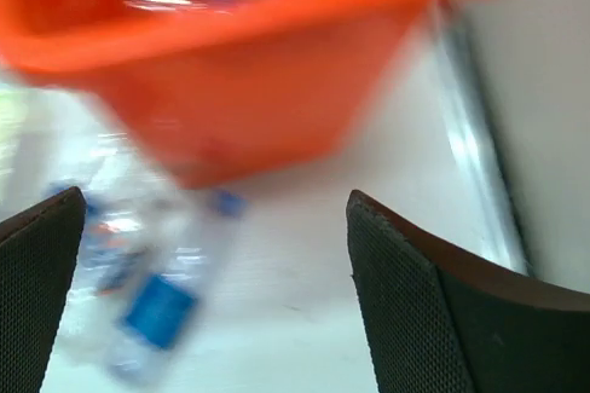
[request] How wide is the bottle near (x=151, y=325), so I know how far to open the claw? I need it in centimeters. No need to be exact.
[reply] 6 centimeters
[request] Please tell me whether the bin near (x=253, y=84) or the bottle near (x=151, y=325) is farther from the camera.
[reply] the bottle
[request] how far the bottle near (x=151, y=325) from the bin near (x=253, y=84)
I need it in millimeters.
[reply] 313 millimeters
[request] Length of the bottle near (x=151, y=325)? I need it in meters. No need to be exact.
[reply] 0.24 meters
